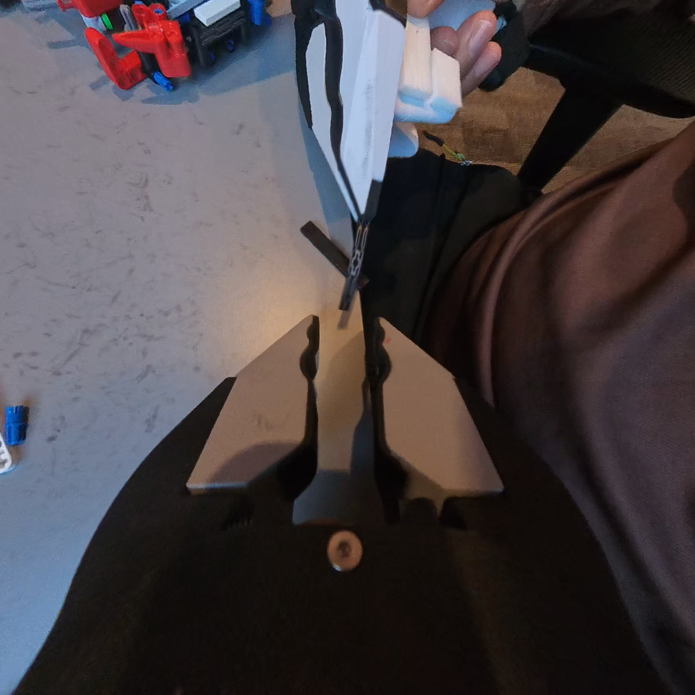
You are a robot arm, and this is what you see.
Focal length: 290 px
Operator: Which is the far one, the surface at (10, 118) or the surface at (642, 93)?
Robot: The surface at (642, 93).
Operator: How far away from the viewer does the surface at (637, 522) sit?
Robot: 123 mm.
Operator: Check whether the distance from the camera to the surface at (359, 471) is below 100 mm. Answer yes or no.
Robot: No.
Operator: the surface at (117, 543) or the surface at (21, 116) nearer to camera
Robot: The surface at (117, 543).
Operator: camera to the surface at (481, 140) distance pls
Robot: 1069 mm.
